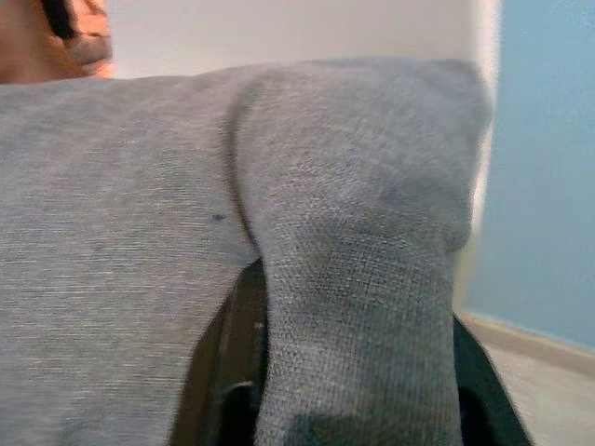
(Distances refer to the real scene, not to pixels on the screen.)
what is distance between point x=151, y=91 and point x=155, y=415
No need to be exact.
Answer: 11 cm
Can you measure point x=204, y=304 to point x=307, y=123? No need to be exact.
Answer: 5 cm
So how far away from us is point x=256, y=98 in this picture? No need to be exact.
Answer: 11 cm
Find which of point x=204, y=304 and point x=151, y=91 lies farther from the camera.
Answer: point x=151, y=91
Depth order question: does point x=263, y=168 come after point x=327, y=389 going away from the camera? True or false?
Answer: true
